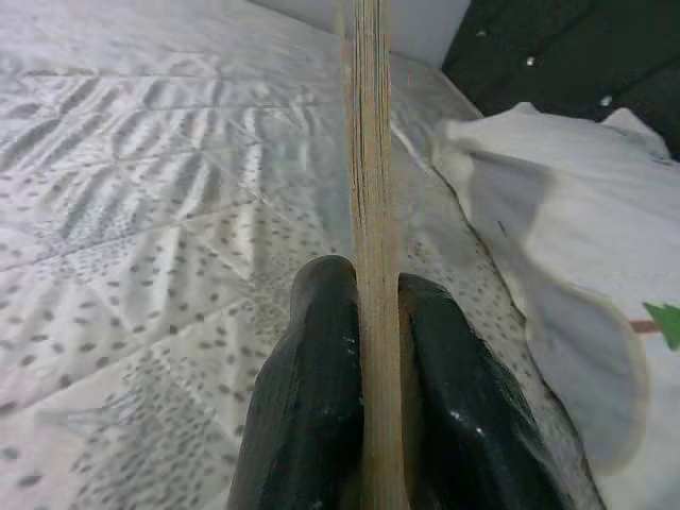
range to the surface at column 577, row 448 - 358 millimeters
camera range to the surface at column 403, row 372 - 70 millimeters
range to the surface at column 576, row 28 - 867 millimeters
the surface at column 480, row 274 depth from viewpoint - 521 millimeters
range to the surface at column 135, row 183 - 411 millimeters
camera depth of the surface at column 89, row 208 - 363 millimeters
